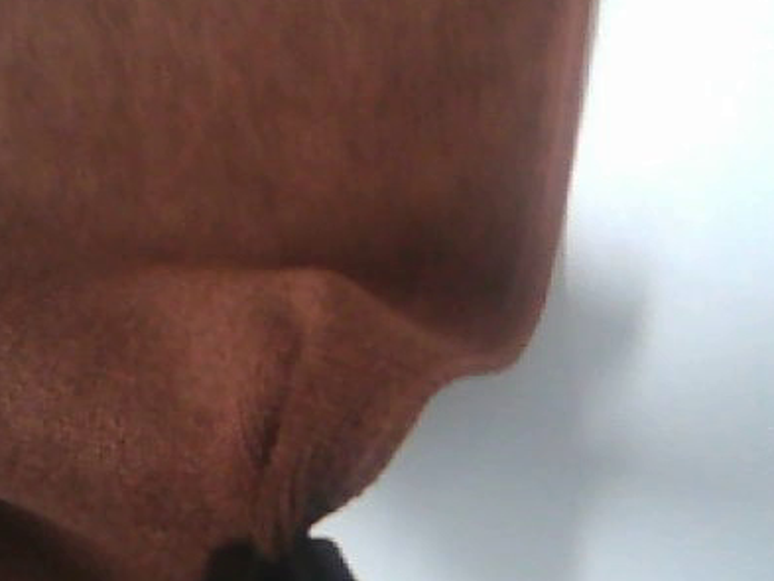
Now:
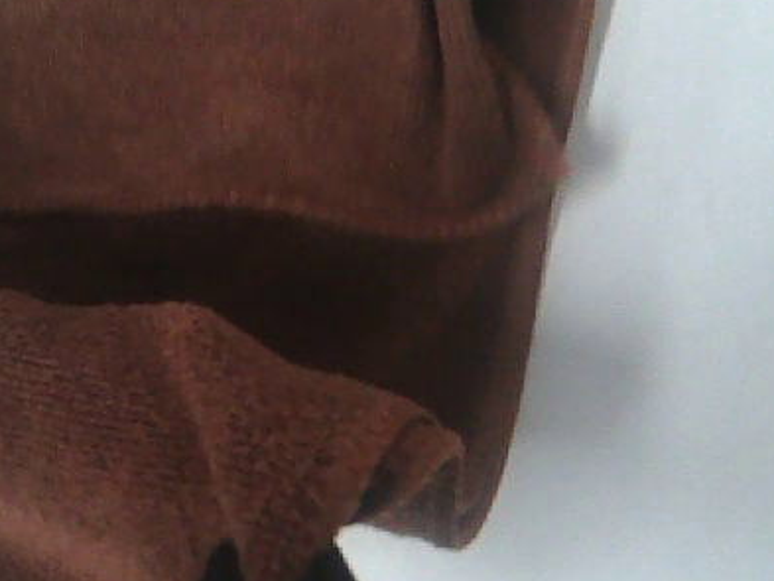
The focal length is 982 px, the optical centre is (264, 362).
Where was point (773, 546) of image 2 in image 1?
out of view
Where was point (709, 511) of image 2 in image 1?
out of view
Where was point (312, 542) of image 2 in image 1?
on the gripper
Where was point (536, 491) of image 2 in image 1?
out of view
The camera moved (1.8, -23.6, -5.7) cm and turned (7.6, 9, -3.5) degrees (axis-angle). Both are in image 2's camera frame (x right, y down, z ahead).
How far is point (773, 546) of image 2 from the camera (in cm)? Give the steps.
In image 1: out of view, so can't triangulate
Estimated depth: about 16.4 cm
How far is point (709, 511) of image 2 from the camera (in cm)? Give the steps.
In image 1: out of view, so can't triangulate
Estimated depth: about 16.8 cm
